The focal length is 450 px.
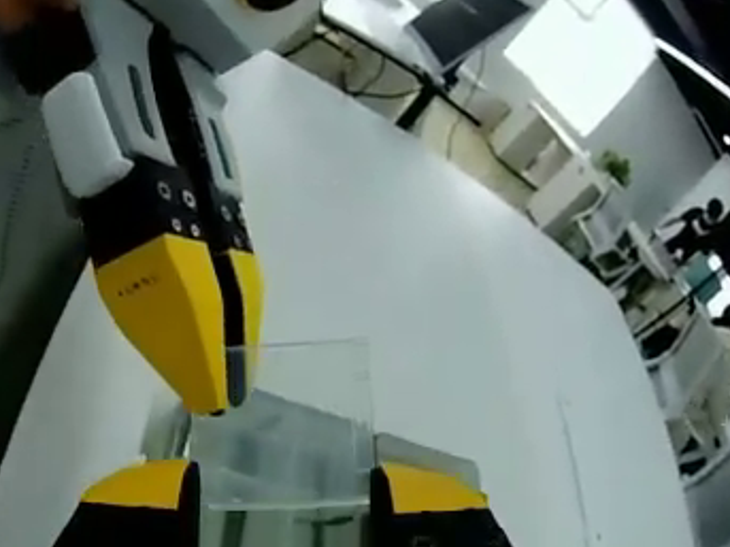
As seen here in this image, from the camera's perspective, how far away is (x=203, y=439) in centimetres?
11.3

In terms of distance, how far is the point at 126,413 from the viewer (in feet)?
0.711

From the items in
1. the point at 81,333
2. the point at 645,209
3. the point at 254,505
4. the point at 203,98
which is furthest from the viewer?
the point at 645,209

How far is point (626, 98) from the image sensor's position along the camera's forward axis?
449.7cm

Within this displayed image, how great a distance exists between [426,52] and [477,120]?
426.5cm

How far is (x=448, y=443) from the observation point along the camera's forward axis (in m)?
0.371

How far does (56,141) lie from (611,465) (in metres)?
0.737

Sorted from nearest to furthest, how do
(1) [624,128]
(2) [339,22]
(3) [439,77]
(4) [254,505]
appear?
1. (4) [254,505]
2. (2) [339,22]
3. (3) [439,77]
4. (1) [624,128]

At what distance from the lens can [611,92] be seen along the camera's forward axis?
449.3 centimetres

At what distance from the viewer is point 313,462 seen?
0.370 ft

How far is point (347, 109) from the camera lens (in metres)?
0.702

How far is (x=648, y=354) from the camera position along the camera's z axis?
11.039 feet

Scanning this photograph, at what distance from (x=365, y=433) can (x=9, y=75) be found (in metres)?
0.224

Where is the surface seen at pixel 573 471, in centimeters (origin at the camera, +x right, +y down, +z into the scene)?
(27.0, 24.2, 48.3)

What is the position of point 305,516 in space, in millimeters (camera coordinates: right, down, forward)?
(-31, 150, 248)

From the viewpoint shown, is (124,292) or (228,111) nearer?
(124,292)

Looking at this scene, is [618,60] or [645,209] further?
[645,209]

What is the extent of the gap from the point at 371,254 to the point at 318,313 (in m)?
0.126

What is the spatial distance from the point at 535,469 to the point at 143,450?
15.54 inches

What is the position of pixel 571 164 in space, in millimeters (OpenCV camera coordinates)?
(1844, -922, 3595)

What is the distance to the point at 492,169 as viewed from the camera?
4.120m

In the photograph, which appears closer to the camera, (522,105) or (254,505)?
(254,505)

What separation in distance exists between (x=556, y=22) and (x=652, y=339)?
333.9cm
